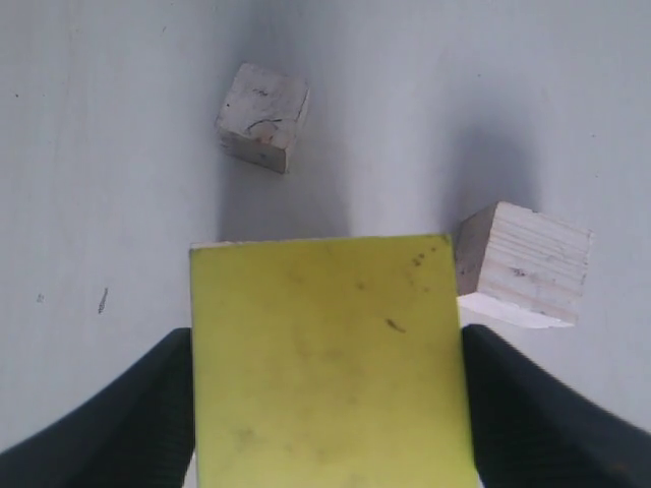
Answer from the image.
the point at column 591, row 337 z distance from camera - 287 millimeters.
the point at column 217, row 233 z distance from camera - 282 millimeters.
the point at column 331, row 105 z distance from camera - 305 millimeters.
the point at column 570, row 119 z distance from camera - 317 millimeters.
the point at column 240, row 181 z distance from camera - 290 millimeters.
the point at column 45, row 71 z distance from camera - 295 millimeters.
